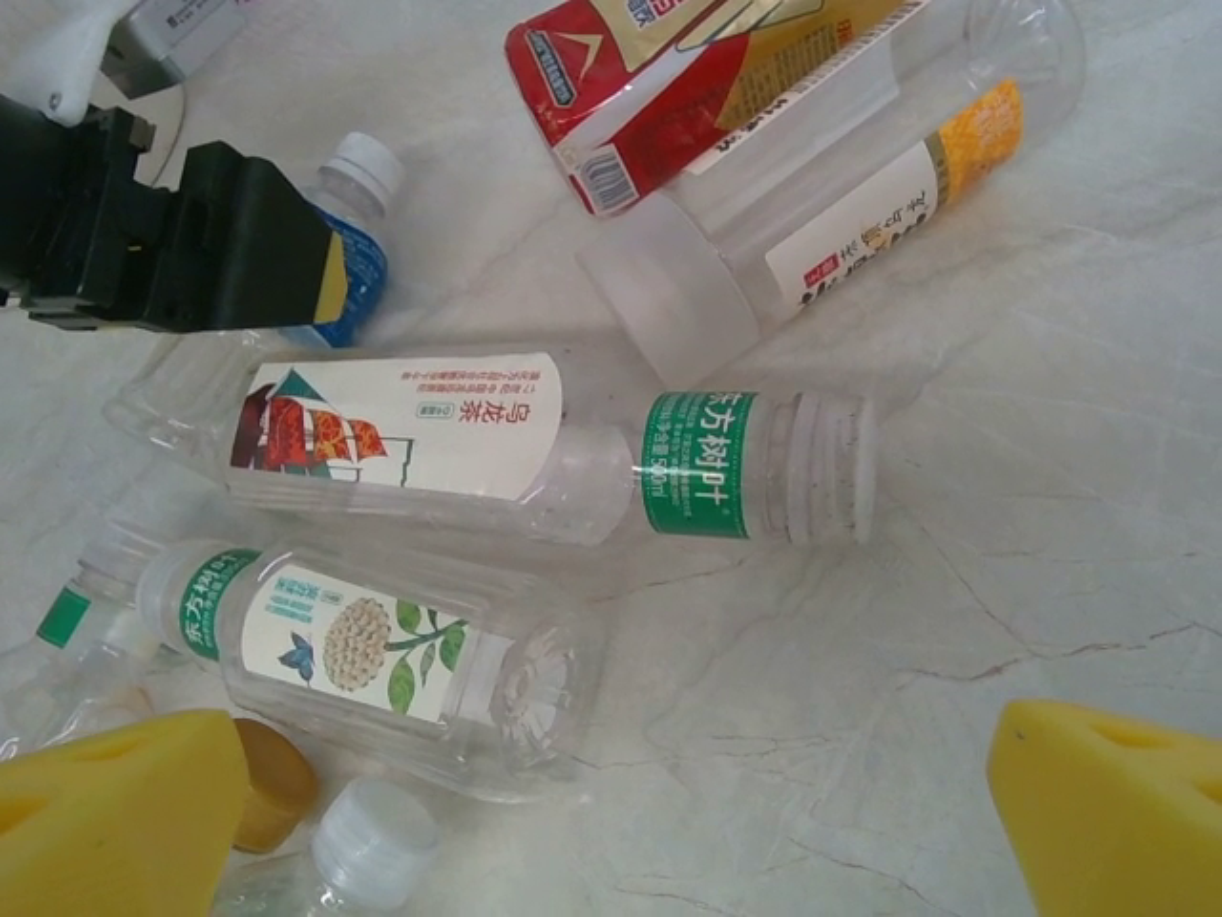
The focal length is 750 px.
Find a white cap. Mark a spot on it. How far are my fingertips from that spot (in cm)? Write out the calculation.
Where the fingertips would meet: pixel (613, 744), depth ≈ 9.3 cm
White cap: pixel (375, 839), depth ≈ 19.6 cm
Forward = object depth - fingertip depth = 19.6 - 9.3 = 10.3 cm
Right of the fingertips ≈ -6.1 cm
Down from the fingertips ≈ 6.4 cm
Total distance = sqrt(forward^2 + right^2 + down^2) = sqrt(10.3^2 + (-6.1)^2 + 6.4^2) = 13.6 cm
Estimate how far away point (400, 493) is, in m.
0.215
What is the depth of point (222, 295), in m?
0.234
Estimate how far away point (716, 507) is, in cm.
19.5
